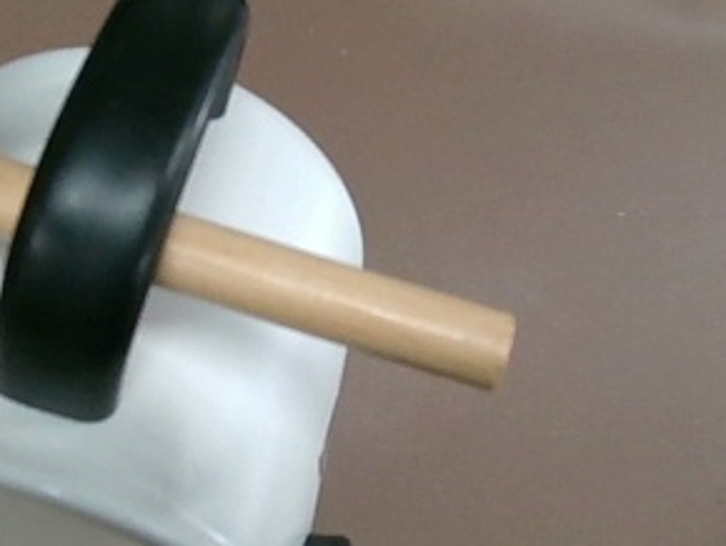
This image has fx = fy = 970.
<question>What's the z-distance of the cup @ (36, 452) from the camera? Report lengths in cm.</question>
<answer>11.8 cm</answer>
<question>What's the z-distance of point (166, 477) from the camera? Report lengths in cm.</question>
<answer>12.5 cm</answer>
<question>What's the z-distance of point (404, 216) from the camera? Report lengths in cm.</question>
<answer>54.7 cm</answer>
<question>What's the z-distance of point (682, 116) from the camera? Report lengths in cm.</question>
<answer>69.8 cm</answer>
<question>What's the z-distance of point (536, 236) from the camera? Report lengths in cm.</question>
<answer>59.3 cm</answer>
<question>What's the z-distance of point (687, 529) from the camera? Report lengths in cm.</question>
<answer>58.5 cm</answer>
